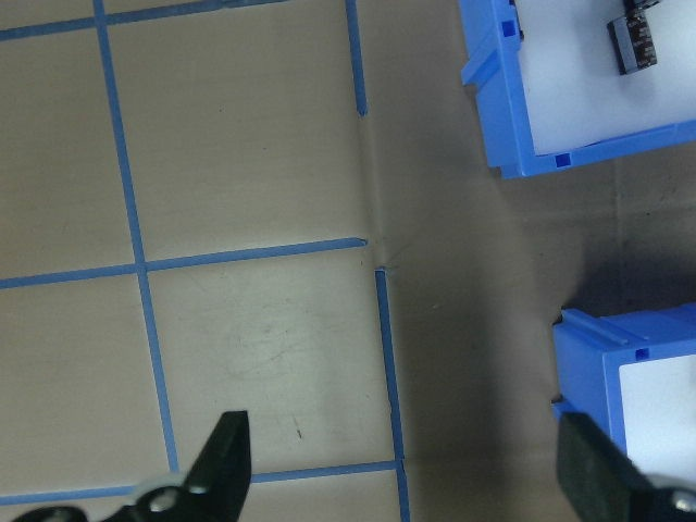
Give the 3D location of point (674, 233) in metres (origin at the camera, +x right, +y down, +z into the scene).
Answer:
(0.314, -0.028, 0.490)

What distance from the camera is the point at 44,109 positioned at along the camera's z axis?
492mm

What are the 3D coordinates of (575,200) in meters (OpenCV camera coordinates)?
(0.217, -0.059, 0.489)

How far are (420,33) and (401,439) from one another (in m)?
0.404

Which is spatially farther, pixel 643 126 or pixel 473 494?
pixel 473 494

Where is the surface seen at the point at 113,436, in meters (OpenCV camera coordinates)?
(-0.253, 0.185, 0.532)

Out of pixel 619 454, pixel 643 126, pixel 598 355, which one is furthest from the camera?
pixel 643 126

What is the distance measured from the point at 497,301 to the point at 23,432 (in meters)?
0.517

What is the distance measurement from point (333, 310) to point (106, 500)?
0.325m

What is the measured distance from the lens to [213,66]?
483 millimetres

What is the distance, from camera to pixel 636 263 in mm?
494

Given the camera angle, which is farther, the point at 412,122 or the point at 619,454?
the point at 412,122

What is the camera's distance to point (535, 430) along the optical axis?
0.517 m

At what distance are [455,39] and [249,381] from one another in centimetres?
39.2

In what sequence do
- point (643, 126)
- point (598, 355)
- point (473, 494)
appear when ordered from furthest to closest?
point (473, 494), point (643, 126), point (598, 355)

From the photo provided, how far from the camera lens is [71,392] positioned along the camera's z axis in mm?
527

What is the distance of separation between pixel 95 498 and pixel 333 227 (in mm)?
390

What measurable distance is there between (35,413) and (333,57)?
1.574ft

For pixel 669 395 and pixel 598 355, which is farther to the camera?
pixel 669 395

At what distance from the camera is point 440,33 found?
47.4 cm

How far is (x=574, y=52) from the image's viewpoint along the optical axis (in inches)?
18.23

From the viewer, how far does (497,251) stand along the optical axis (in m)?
0.497

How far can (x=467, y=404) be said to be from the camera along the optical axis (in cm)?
51.6
